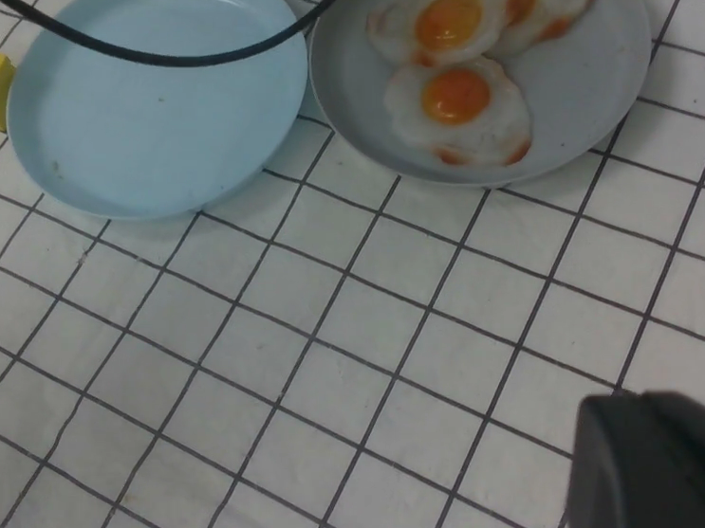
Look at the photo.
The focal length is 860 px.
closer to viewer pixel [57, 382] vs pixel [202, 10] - pixel [57, 382]
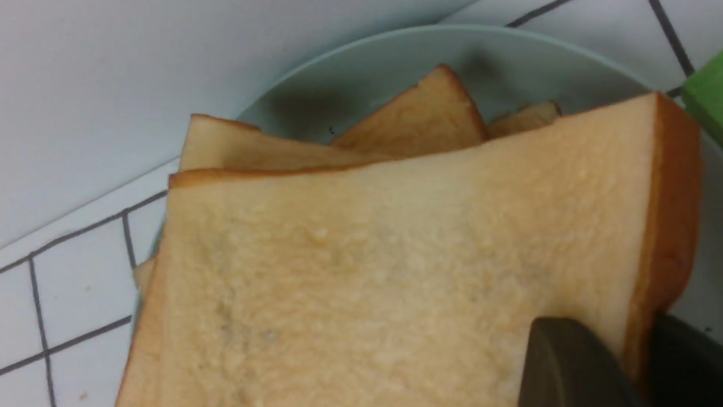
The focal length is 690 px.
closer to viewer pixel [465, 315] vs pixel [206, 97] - pixel [465, 315]
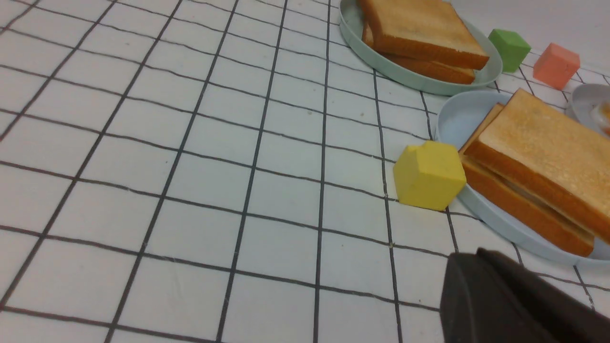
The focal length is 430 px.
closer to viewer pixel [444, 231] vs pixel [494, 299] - pixel [494, 299]
